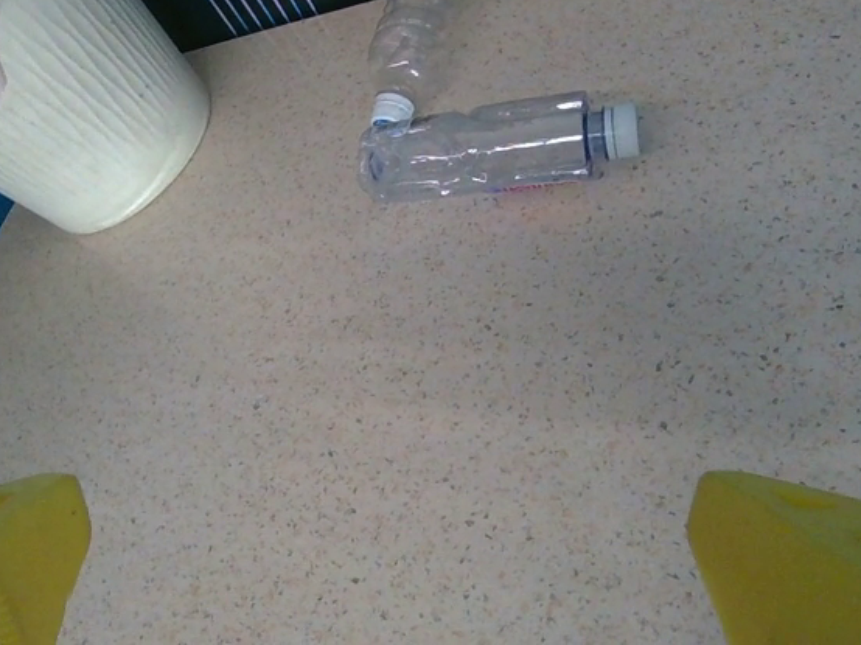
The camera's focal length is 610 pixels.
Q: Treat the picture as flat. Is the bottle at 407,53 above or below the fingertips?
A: above
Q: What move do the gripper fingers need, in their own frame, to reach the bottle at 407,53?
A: 20 mm right, 21 mm up, 424 mm forward
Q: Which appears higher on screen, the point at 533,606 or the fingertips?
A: the fingertips
